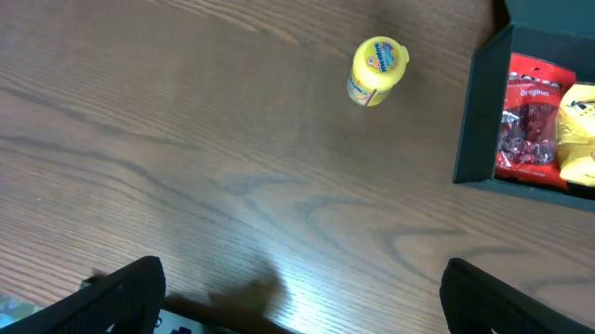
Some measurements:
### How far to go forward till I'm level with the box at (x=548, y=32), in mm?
About 287 mm.

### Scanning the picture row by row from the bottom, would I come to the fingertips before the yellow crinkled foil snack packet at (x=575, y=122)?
Yes.

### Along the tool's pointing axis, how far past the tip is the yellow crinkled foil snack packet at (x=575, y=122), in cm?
About 28.0 cm.

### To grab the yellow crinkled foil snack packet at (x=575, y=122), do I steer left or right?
Right.

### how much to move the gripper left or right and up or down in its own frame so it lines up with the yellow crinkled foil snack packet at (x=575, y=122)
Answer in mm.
334 mm to the right, then 38 mm down.

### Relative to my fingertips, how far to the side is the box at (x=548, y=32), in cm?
27.1 cm to the right.

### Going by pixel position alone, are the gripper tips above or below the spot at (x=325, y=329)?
Above.

